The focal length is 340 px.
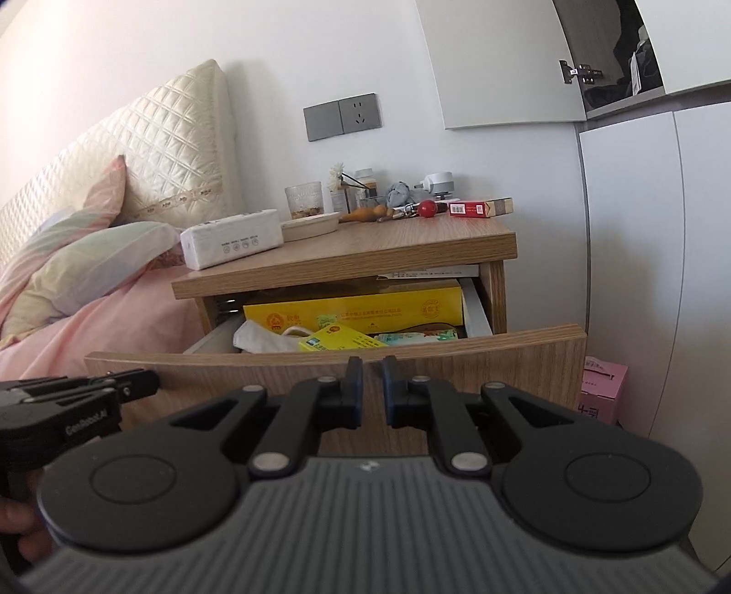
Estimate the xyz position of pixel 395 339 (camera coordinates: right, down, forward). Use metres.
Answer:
(0.026, 0.061, 0.360)

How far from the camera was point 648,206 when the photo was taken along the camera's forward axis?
0.43 meters

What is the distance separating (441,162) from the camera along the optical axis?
27.97 inches

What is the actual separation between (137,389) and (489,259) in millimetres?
295

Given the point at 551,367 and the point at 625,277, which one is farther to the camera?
the point at 625,277

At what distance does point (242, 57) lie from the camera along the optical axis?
0.68m

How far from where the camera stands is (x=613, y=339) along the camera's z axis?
24.14 inches

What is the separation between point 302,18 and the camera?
63.9 centimetres

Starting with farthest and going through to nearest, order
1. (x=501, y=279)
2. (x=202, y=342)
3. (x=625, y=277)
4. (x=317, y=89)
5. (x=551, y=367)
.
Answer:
(x=317, y=89), (x=625, y=277), (x=202, y=342), (x=501, y=279), (x=551, y=367)

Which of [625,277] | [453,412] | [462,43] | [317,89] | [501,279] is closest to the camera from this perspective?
[453,412]

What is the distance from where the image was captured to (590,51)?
0.54 meters

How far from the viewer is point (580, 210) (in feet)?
2.25

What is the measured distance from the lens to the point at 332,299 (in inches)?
15.43

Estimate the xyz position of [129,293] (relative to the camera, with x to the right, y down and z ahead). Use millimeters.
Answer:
(-378, 16, 436)

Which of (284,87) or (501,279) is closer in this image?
(501,279)

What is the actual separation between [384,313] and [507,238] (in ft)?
0.54

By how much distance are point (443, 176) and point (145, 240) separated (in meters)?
0.58

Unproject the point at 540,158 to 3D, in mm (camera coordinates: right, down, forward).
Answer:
(386, -283, 669)

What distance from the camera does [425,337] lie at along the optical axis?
1.162ft

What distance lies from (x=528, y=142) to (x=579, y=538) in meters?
0.80

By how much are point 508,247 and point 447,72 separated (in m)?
0.54

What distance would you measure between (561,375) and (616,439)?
90mm
